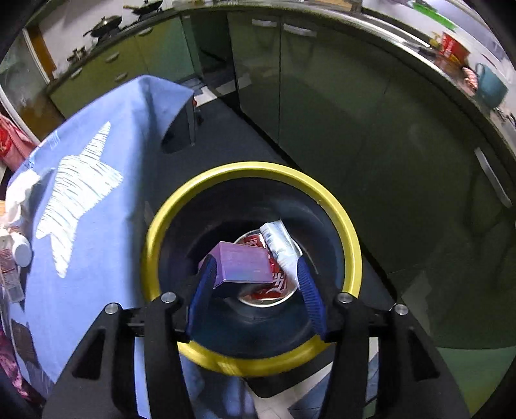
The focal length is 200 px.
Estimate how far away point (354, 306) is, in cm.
6.8
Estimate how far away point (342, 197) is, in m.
0.740
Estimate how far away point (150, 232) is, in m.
0.194
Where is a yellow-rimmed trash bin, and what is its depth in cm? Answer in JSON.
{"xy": [345, 219], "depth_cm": 19.6}
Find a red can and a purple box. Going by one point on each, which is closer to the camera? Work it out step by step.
Red can: pixel (274, 283), depth: about 27.6 cm
Purple box: pixel (245, 264), depth: about 24.4 cm
Comparison: 24.4 < 27.6
Closer to the camera: purple box
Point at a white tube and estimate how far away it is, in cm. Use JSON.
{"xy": [280, 242], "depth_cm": 26.6}
